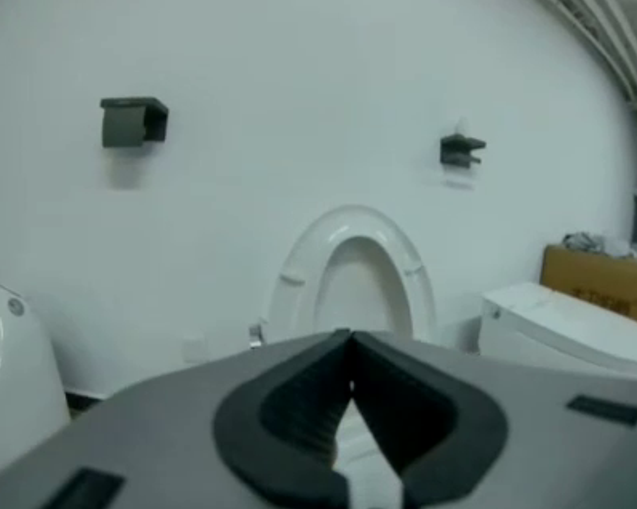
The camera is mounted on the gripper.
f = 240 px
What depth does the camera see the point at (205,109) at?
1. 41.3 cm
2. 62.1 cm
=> 2.
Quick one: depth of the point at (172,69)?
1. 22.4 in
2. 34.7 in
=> 1.
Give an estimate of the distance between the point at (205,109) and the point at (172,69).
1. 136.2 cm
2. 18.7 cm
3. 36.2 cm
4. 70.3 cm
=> 2.
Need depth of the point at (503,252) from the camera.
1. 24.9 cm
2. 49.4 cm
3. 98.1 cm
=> 3.
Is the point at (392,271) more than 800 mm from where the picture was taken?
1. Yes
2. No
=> 2.
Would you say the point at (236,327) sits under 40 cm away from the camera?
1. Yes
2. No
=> 2.
